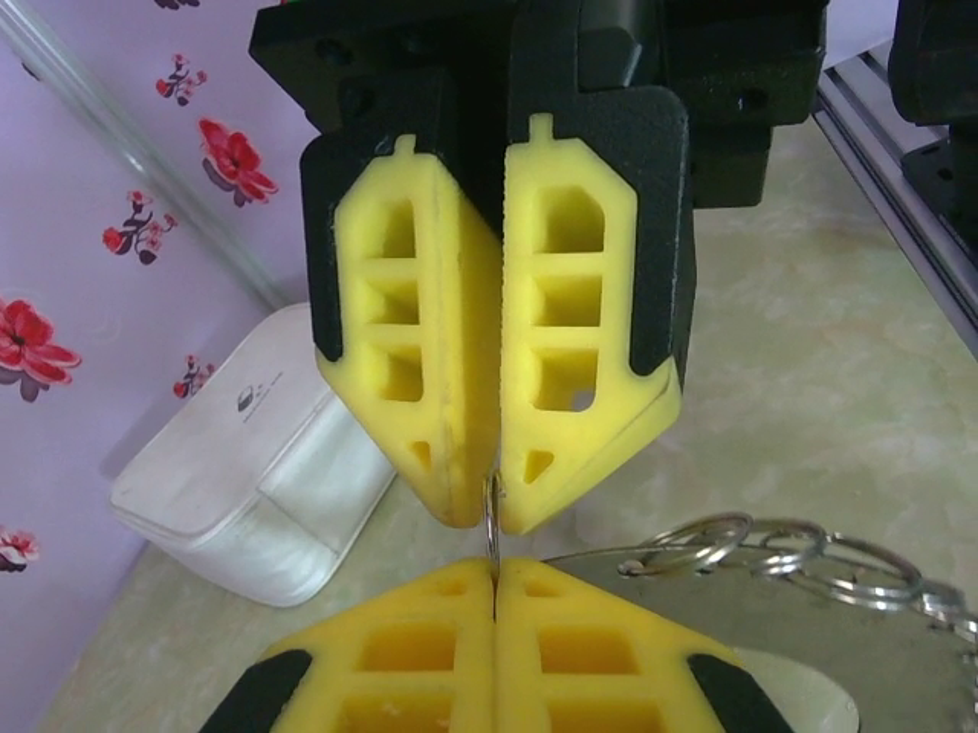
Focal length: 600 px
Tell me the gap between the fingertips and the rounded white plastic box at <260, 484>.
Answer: I'd put it at 33.9 cm.
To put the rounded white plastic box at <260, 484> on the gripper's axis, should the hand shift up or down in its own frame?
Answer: It's down.
